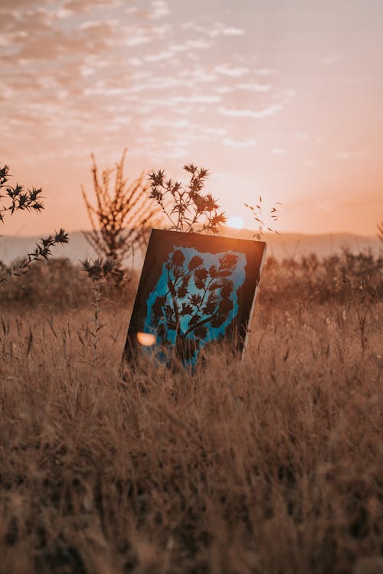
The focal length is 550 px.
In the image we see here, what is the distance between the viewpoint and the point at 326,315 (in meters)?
6.85

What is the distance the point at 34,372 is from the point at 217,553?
94.2 inches

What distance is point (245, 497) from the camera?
254cm

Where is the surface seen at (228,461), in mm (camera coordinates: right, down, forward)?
(183, 862, 2695)

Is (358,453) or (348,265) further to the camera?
(348,265)

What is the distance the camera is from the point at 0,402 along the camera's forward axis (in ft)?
12.1

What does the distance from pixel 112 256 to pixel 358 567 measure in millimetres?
9331

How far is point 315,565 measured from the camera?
6.74 ft

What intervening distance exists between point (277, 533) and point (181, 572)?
40 centimetres

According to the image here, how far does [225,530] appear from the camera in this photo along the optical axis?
221cm

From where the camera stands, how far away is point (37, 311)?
8.51 meters

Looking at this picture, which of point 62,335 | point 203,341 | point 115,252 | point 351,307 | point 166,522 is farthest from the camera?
point 115,252

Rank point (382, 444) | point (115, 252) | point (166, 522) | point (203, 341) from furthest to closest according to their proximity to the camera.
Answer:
point (115, 252) → point (203, 341) → point (382, 444) → point (166, 522)

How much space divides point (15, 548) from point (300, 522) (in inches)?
46.3

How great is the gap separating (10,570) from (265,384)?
1778mm

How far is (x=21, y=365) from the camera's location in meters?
4.23

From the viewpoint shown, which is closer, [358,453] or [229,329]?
[358,453]

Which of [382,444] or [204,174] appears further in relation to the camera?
[204,174]

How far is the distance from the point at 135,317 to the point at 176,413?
1.49 m

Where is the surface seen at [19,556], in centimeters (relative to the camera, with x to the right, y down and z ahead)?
(-66, 103, 209)

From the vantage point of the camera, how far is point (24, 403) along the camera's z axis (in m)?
3.32

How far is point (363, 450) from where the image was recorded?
2.60 metres

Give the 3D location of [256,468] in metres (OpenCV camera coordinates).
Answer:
(0.33, 0.92, 2.77)
